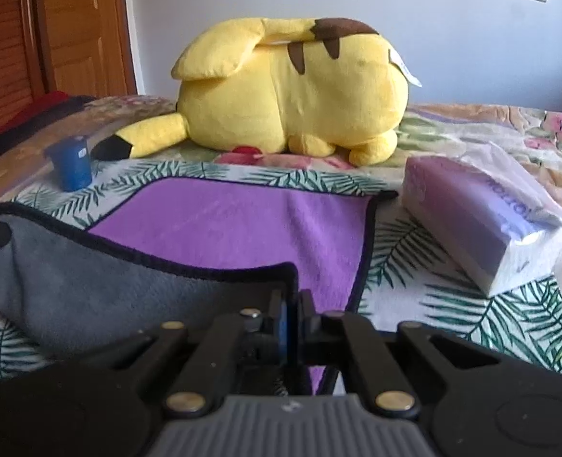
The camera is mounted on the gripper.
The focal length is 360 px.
(1) Pixel (244, 257) nearer to the lens than pixel (424, 71)?
Solution: Yes.
(2) Pixel (329, 40) nearer to the lens than pixel (554, 235)?
Solution: No.
(3) Pixel (207, 73) nearer to the lens than pixel (210, 265)?
Solution: No.
(4) How far off is pixel (181, 126) from whoever took this picture in m? Leave out the unit.
Solution: 0.539
(5) Find the real distance, not the image one, between pixel (207, 73) and pixel (554, 235). Report lengths in m. Leave out the unit.
Solution: 0.479
(6) Estimate, in the real 3D scene, the distance from pixel (329, 40) to pixel (244, 257). Report lengths in m. Leave out the unit.
Solution: 0.371
